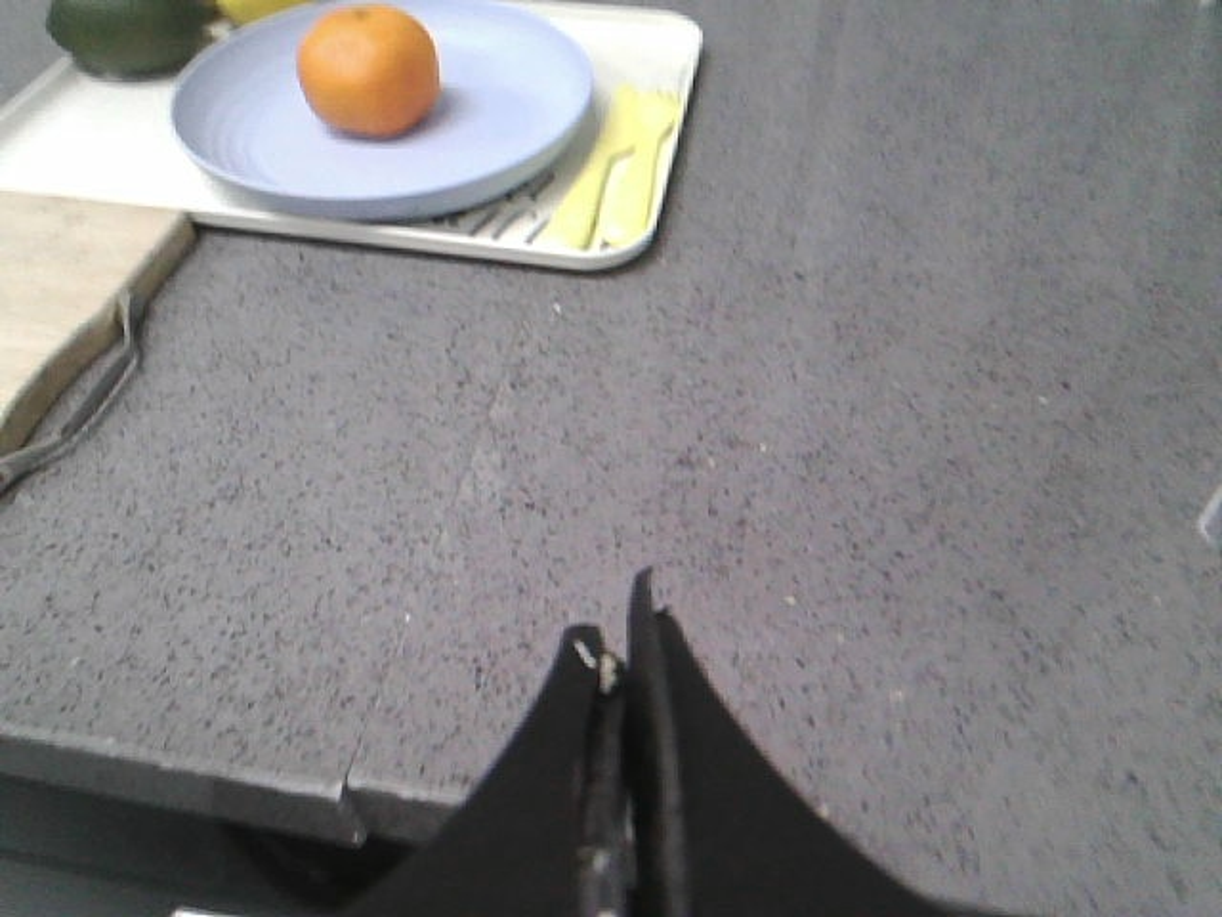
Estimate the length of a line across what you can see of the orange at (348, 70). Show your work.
Physical size ≈ 7.2 cm
Opposite edges: (298, 70), (438, 70)
Apparent size = 438 − 298 = 140 px
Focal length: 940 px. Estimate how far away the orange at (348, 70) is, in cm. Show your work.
Distance from the camera = focal length × physical size ÷ apparent size = 940 × 7.2 ÷ 140 = 48.3 cm
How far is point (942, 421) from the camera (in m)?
0.384
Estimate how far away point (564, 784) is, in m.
0.078
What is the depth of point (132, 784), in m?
0.297
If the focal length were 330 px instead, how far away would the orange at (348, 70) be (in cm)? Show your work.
Distance from the camera = focal length × physical size ÷ apparent size = 330 × 7.2 ÷ 140 = 17.0 cm
